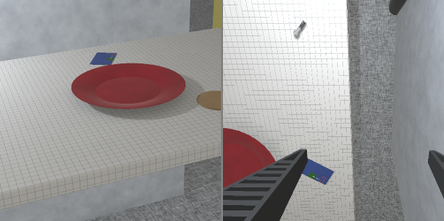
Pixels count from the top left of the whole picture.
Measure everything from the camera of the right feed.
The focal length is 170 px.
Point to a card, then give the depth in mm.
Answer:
(317, 171), 485 mm

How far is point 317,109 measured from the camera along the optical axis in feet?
1.374

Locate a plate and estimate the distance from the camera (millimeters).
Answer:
[224, 157], 528 millimeters

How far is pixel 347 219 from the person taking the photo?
0.528 metres

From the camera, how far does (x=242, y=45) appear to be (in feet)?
1.331

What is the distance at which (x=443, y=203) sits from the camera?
30.1 centimetres

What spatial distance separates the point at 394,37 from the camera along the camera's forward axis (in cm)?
95.4

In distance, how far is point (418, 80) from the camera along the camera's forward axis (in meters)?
0.472

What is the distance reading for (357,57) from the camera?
1.056 m

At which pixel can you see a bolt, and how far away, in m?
[299, 28], 0.352 m
